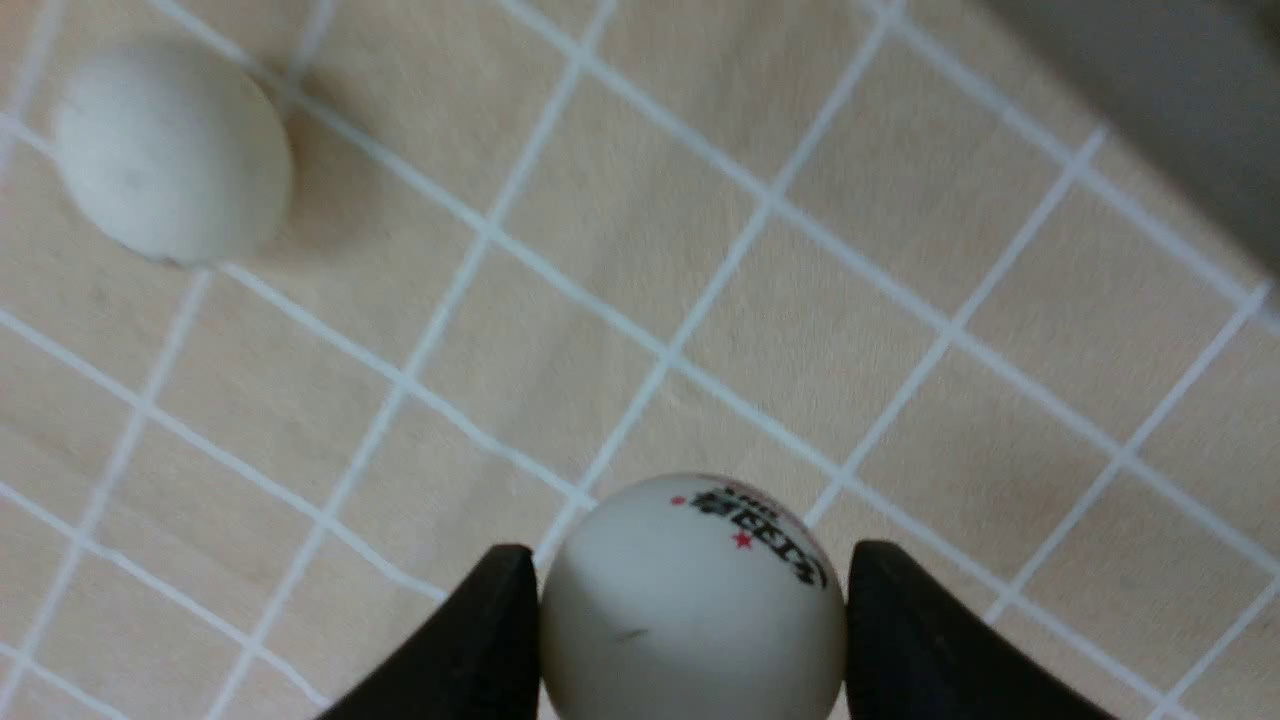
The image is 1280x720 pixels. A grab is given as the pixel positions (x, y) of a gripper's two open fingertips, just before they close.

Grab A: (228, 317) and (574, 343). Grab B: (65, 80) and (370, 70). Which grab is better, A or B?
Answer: B

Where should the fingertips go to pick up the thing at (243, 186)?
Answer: [[153, 33], [298, 265]]

